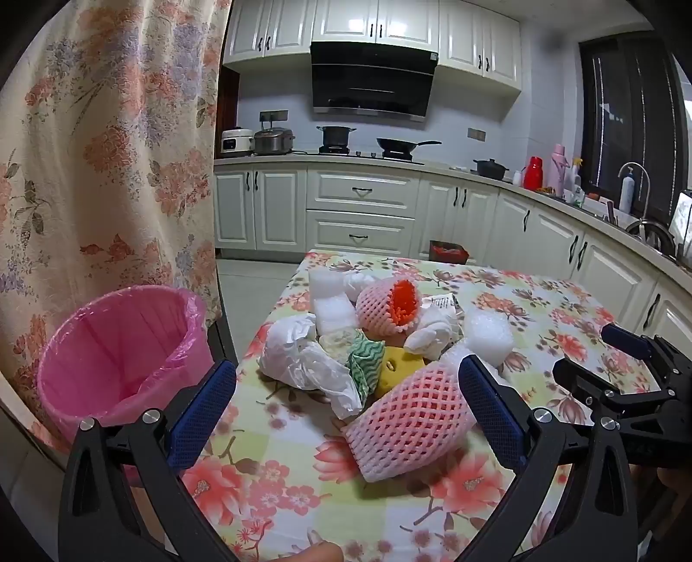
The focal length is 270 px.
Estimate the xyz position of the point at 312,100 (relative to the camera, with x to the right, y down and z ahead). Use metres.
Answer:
(-0.297, -1.552, 1.826)

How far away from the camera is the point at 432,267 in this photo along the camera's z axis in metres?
0.588

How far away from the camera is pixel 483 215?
5.481 feet

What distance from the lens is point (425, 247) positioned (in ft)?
5.990

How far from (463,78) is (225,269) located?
2410 millimetres

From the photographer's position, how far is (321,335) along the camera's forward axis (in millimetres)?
343

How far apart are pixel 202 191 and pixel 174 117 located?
209mm

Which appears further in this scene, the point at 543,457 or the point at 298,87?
the point at 298,87

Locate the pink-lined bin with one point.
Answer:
[117,346]

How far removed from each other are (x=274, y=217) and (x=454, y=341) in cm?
170.5

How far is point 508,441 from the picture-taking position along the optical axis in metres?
0.064

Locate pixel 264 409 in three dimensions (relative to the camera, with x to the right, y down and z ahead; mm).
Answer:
(-88, 130, 249)

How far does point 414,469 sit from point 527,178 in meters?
1.815

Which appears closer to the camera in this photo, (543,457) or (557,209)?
(543,457)

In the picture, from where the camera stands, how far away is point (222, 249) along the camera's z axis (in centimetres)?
194.7

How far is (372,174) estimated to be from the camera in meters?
1.618

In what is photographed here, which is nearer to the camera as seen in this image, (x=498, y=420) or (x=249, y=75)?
(x=498, y=420)

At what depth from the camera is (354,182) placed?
1.648m
